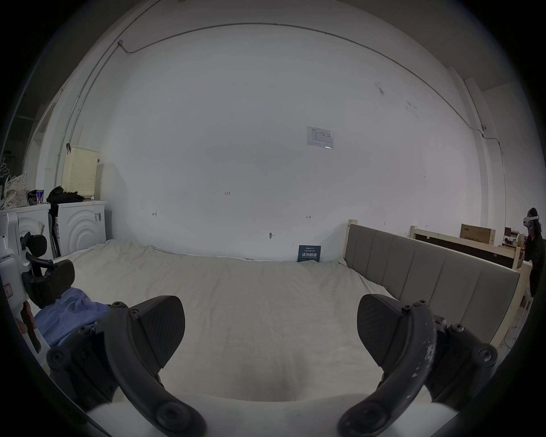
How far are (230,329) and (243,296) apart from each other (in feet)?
0.67

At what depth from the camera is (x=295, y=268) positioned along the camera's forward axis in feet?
3.26

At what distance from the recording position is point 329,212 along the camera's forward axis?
1195mm

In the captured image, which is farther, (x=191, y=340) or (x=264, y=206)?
(x=264, y=206)

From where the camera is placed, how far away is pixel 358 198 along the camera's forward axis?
3.926ft

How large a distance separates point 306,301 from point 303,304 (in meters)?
0.03

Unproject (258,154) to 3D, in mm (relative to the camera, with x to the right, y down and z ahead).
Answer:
(-107, -471, 1127)

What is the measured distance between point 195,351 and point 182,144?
132.9 cm

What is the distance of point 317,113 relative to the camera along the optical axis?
1118 mm

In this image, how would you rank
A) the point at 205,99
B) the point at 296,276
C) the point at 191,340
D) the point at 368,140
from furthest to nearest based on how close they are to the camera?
1. the point at 368,140
2. the point at 205,99
3. the point at 296,276
4. the point at 191,340

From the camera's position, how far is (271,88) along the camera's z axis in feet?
3.52

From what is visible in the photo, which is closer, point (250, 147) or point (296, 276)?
point (296, 276)

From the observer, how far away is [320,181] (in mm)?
1171

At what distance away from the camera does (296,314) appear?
52.4 cm

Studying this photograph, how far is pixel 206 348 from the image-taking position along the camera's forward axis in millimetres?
323

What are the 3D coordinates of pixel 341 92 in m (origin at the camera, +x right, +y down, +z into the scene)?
(0.634, -1.167, 1.102)

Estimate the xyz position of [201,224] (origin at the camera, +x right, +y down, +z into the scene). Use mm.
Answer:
(-538, 42, 1144)

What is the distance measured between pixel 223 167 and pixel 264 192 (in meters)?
0.36

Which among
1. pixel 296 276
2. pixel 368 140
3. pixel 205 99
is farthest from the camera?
pixel 368 140

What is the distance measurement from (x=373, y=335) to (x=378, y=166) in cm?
150.9

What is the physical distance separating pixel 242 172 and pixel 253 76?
3.002 feet

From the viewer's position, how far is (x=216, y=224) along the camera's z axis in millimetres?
1151

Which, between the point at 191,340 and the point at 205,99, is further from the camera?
the point at 205,99
